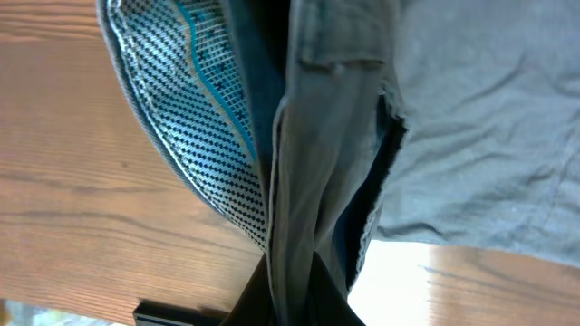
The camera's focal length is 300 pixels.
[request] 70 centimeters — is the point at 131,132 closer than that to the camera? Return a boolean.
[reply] true
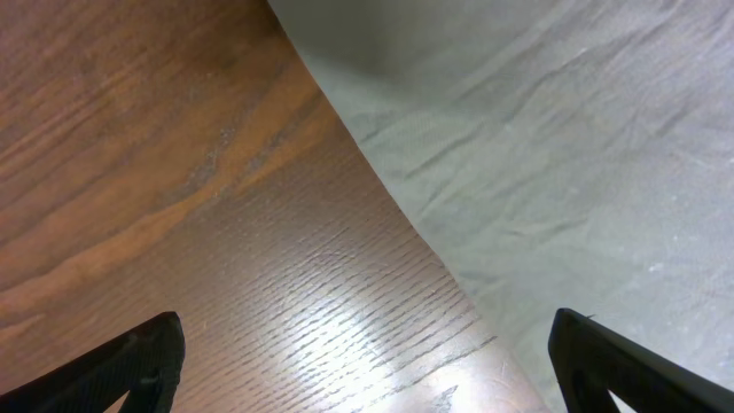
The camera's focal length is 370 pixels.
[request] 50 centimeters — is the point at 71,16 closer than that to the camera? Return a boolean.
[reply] true
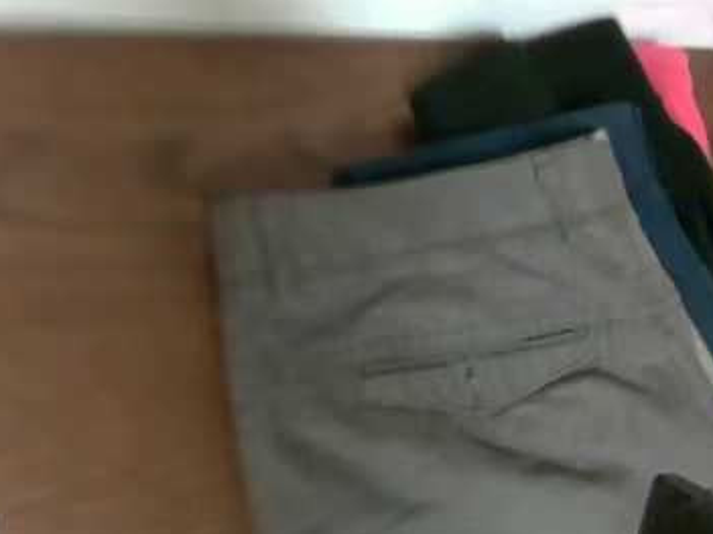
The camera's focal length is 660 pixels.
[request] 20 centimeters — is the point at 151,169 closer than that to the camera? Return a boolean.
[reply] false
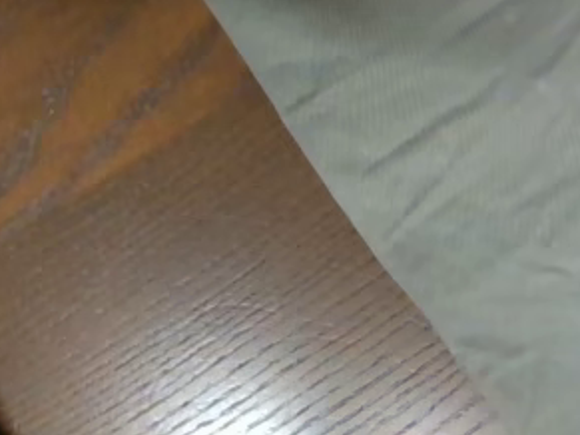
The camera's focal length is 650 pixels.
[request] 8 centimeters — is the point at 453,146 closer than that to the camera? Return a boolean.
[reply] false
